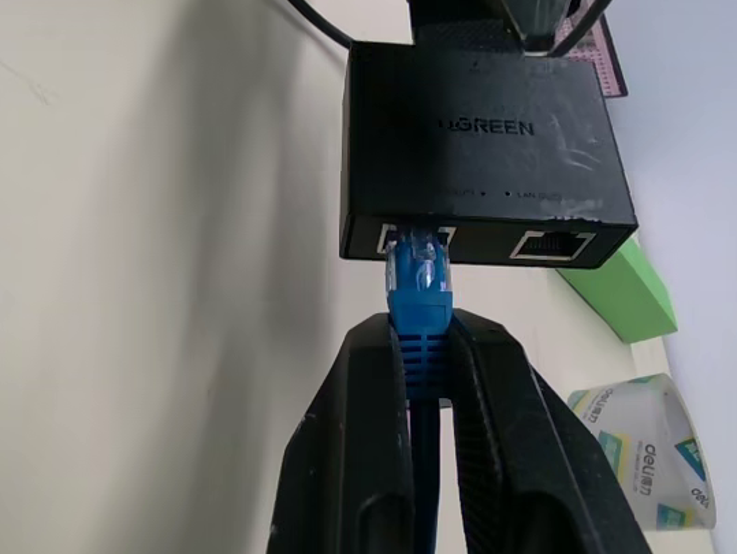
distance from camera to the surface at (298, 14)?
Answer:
24.7 centimetres
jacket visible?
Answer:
No
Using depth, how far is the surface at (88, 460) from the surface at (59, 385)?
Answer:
1.7 centimetres
